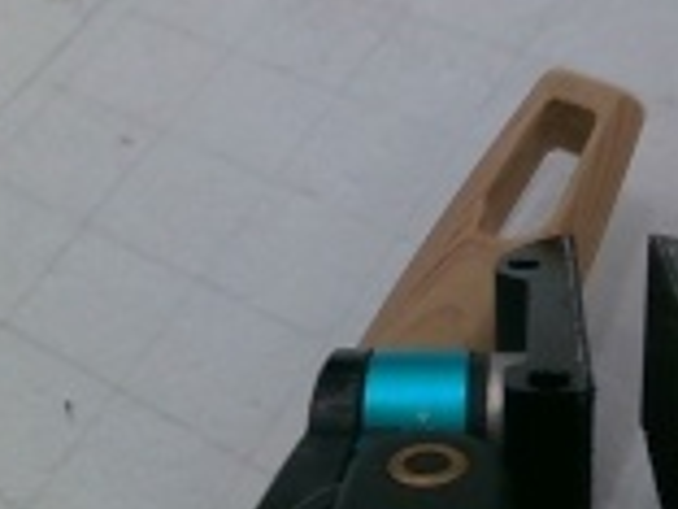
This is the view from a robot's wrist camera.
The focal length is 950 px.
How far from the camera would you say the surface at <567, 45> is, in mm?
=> 157 millimeters
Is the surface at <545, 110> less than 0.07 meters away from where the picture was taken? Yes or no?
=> no
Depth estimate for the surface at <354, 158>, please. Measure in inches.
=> 6.1 inches
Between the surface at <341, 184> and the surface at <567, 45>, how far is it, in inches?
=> 1.8 inches
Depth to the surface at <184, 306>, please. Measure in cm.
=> 15.0 centimeters
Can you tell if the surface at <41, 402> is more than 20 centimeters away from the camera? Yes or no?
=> no
